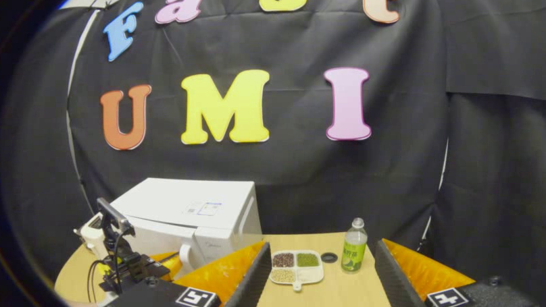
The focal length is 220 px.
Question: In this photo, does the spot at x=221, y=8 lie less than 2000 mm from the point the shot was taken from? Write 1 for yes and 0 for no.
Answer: 1

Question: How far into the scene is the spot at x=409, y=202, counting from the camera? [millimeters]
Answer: Around 812 mm

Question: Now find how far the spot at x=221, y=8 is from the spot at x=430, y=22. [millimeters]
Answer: Around 920 mm

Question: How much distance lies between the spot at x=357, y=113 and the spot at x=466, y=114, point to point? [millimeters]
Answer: Around 463 mm

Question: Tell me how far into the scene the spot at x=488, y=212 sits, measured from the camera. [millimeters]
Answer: Around 455 mm

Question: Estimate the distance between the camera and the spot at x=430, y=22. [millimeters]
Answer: Around 607 mm

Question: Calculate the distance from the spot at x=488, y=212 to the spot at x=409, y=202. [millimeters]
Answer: Around 385 mm

